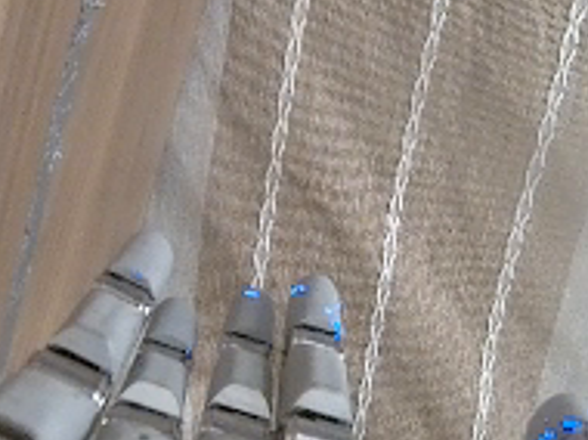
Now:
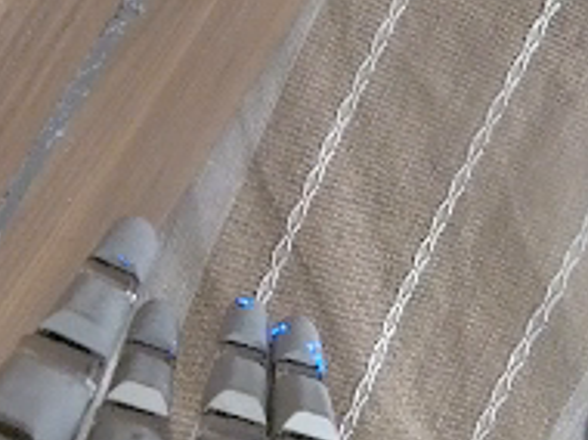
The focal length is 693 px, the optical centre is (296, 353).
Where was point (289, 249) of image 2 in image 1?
[278, 172]
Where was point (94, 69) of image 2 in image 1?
[71, 80]
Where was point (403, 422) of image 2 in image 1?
[427, 304]
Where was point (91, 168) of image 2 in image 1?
[86, 170]
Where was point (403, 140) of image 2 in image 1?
[364, 28]
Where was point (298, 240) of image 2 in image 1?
[285, 160]
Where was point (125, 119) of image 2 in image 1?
[104, 111]
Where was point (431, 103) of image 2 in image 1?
out of view
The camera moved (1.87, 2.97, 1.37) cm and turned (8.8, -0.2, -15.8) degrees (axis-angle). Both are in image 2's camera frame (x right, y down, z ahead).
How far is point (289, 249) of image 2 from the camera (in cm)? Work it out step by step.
Same point in image 1: (278, 172)
Lens distortion: small, but non-square pixels can throw off triangulation
Estimated depth ≈ 55.1 cm
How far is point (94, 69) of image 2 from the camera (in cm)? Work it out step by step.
Same point in image 1: (71, 80)
Lens distortion: small, but non-square pixels can throw off triangulation
Estimated depth ≈ 30.2 cm
